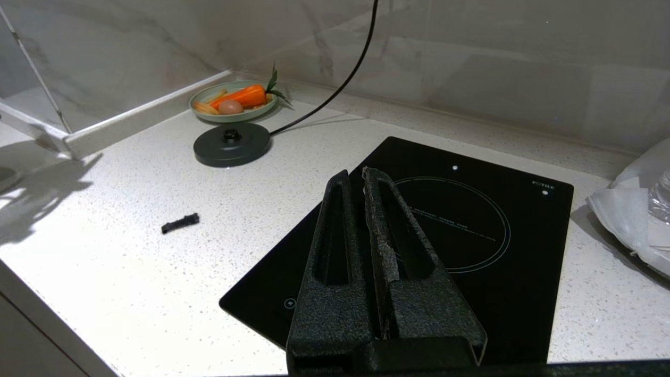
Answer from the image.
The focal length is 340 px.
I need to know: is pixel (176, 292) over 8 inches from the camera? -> Yes
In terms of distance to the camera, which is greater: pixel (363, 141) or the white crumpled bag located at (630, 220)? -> Pixel (363, 141)
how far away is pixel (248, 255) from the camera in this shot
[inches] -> 16.9 inches
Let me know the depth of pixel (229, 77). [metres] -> 0.846 metres
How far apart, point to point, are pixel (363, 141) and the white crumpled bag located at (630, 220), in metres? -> 0.398 metres
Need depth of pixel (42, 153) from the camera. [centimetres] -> 64.0 centimetres
